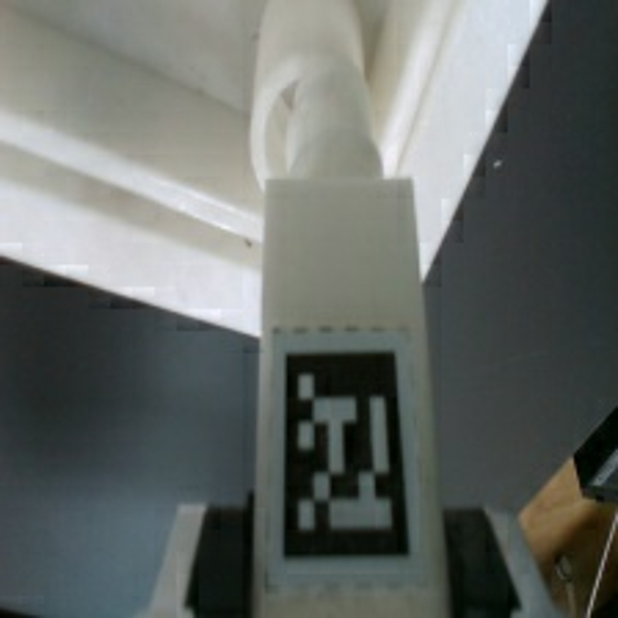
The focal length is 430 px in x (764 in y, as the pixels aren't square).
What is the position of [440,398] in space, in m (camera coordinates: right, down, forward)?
(0.065, 0.028, 0.226)

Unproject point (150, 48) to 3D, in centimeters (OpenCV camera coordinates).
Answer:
(-5.0, -4.4, 13.3)

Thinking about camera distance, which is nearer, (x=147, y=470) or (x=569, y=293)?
(x=569, y=293)

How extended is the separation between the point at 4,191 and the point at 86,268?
0.025m

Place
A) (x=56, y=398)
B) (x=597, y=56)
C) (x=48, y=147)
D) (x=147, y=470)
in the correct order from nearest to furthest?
(x=48, y=147), (x=597, y=56), (x=56, y=398), (x=147, y=470)

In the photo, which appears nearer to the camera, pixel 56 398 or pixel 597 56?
pixel 597 56

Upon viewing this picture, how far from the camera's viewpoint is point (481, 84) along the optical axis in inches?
4.43

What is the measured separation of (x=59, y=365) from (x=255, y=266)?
12.0cm

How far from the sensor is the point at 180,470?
0.254 m

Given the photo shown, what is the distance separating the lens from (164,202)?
0.127 metres

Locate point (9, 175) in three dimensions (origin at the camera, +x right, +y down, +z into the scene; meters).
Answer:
(-0.089, -0.021, 0.127)

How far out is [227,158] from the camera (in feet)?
0.425

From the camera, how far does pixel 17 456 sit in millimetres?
246

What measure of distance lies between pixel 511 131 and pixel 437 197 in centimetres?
4.5

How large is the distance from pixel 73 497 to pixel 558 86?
11.03 inches

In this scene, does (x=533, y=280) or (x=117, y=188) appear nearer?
(x=117, y=188)

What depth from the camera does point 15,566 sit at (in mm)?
313

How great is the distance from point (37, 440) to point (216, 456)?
0.096 m

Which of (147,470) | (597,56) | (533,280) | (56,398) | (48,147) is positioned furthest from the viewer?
(147,470)

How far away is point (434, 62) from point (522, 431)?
0.173 m

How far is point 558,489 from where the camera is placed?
142.5cm

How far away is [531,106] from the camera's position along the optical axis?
0.150 m

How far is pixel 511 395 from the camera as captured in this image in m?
0.226
